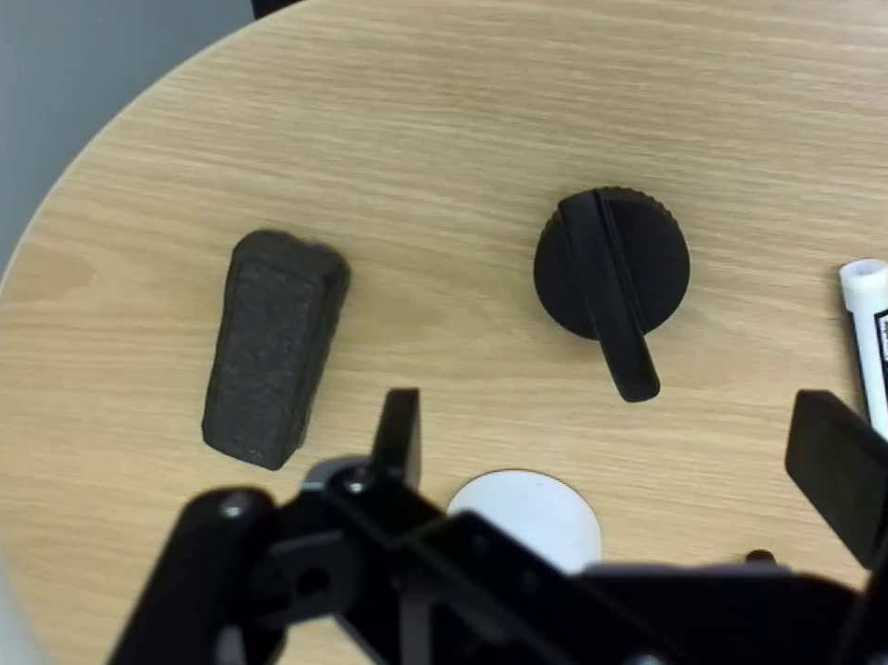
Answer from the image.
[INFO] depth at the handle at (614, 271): 26.7 centimetres
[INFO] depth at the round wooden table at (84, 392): 39.9 centimetres
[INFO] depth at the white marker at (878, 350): 30.5 centimetres
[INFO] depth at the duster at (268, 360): 34.3 centimetres
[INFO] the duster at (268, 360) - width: 5.4 centimetres
